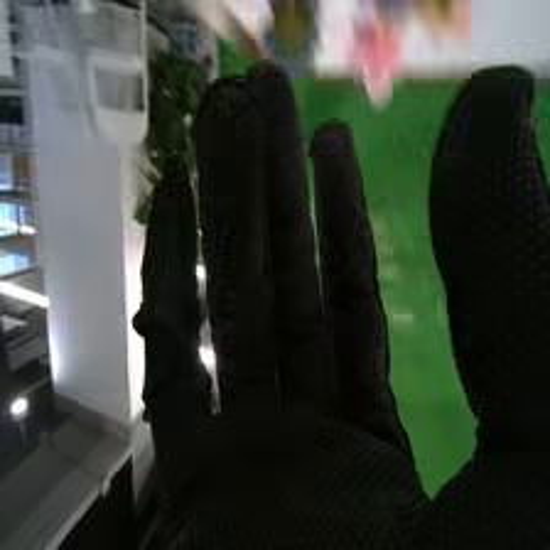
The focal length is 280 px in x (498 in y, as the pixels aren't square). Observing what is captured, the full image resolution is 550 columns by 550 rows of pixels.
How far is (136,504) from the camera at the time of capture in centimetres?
291.2

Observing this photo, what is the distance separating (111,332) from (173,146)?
118.7cm

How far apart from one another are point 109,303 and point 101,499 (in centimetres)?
101.6

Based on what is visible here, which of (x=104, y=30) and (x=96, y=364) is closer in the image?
(x=104, y=30)

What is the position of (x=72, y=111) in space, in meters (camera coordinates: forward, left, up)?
(2.313, 1.727, 0.765)

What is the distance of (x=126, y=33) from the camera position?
6.755 feet

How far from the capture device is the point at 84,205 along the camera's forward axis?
8.312 feet

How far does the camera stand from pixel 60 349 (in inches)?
111.41

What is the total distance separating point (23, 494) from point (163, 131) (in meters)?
2.14

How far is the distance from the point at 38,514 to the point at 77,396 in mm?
720

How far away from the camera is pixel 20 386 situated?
3.03 metres

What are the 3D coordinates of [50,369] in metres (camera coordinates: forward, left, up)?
(3.145, 2.601, -0.622)

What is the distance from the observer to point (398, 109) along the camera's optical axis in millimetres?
1108

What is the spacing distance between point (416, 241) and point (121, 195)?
2370 mm

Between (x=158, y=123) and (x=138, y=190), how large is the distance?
404 millimetres

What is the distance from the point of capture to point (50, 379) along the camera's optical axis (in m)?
3.08

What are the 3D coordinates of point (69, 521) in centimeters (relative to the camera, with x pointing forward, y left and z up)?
(226.8, 171.3, -115.5)

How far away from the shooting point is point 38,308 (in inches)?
137.89

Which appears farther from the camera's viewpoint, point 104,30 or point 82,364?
point 82,364

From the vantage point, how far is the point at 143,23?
2.07 m

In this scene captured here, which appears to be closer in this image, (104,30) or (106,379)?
(104,30)
